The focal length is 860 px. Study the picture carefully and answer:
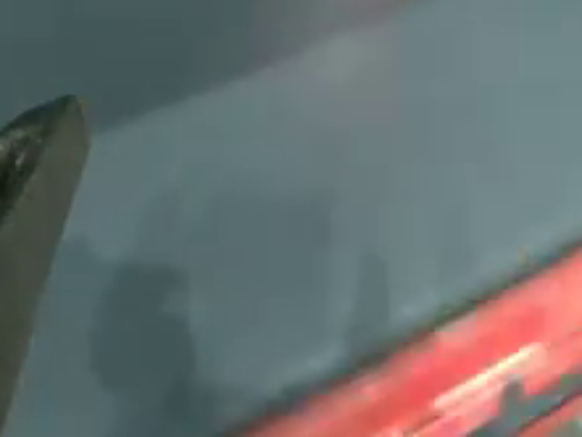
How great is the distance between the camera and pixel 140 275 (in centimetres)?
30.9

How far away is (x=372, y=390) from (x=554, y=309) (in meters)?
0.081

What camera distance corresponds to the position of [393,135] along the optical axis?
34.3 centimetres

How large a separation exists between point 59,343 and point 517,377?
16.7 cm

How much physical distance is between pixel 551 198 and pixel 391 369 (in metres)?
0.096

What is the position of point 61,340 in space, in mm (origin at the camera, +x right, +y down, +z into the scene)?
(-75, 40, 297)

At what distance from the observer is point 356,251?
1.050ft

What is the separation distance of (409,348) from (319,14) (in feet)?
0.481

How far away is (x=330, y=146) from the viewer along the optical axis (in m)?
0.338

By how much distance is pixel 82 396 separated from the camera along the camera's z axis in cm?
29.0

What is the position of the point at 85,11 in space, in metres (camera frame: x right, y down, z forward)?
(-0.082, -0.083, 0.354)

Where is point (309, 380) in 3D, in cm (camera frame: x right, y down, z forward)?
(0.7, 5.4, 29.9)

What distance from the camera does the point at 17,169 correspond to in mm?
108

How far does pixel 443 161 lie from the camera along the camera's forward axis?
1.115ft

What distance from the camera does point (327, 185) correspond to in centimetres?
33.1

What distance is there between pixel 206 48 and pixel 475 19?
117mm

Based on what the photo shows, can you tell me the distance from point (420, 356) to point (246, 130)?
0.354 ft

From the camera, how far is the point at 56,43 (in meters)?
0.347
